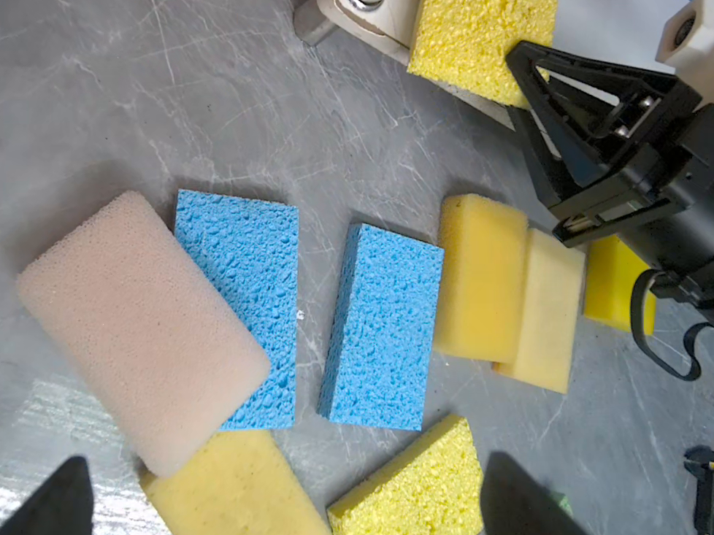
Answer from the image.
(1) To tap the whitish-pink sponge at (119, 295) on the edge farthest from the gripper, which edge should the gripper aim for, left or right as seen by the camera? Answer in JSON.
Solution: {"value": "left"}
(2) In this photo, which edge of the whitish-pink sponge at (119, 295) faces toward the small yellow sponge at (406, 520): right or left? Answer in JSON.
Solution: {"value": "right"}
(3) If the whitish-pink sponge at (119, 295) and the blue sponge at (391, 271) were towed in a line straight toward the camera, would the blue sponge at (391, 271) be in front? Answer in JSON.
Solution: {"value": "no"}
